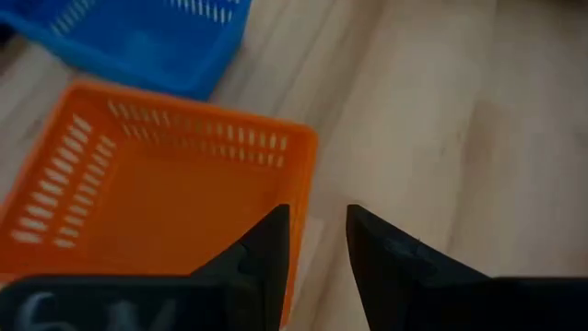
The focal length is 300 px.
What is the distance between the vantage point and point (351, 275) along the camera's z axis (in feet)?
0.688

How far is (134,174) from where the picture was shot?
0.711ft

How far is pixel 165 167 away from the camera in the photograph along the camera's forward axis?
22.1cm

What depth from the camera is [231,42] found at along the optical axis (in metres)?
0.235

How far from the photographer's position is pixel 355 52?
28.0cm

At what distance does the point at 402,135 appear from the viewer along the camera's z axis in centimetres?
25.4

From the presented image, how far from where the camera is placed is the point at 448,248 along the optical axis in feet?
0.733

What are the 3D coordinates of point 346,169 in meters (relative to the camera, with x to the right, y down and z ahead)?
(0.042, 0.003, 0.238)

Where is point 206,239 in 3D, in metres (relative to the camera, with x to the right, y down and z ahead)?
(-0.060, 0.051, 0.207)

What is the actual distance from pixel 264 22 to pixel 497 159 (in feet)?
0.796

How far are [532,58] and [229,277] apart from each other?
14.84 inches

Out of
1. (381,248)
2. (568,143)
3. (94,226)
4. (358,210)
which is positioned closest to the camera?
(381,248)

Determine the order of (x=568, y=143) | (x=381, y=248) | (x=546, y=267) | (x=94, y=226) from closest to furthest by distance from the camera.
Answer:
1. (x=381, y=248)
2. (x=94, y=226)
3. (x=546, y=267)
4. (x=568, y=143)

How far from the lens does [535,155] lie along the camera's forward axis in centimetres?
26.1

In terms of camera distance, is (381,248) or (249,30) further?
(249,30)

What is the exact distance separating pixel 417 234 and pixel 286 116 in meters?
0.139

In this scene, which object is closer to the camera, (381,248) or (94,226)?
(381,248)

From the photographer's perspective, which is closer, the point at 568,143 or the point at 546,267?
the point at 546,267

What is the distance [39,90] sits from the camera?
0.766 feet

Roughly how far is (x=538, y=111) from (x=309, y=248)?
0.841 feet

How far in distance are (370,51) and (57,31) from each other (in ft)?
0.865

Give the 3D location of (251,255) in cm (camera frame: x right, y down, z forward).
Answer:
(-1.0, 2.0, 6.7)

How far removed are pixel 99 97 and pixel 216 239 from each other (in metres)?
0.116
